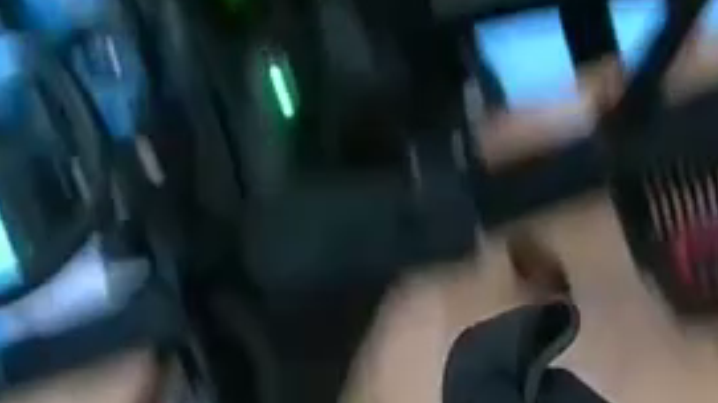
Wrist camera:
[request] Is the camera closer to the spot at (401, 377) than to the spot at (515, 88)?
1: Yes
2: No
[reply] 1
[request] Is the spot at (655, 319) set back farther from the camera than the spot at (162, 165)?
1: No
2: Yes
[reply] 2
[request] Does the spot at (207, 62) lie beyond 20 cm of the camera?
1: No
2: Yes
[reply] 2
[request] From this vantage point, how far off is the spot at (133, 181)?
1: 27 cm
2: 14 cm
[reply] 1
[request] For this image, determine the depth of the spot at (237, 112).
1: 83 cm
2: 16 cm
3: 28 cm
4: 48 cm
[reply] 3
